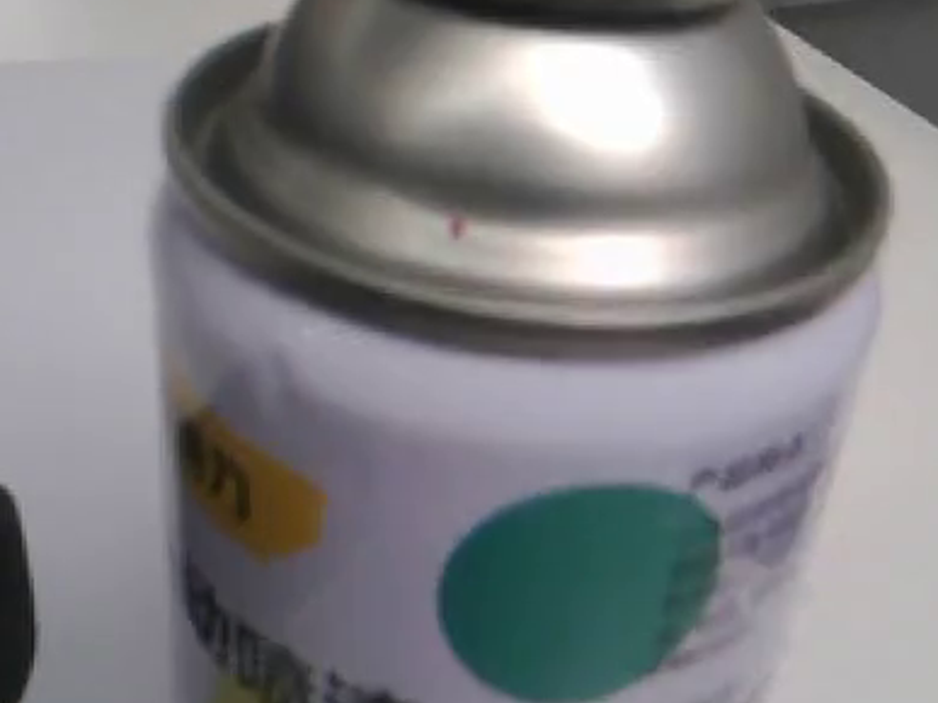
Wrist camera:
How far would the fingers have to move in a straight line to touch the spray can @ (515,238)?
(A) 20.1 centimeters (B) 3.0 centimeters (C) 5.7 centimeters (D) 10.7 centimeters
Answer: C
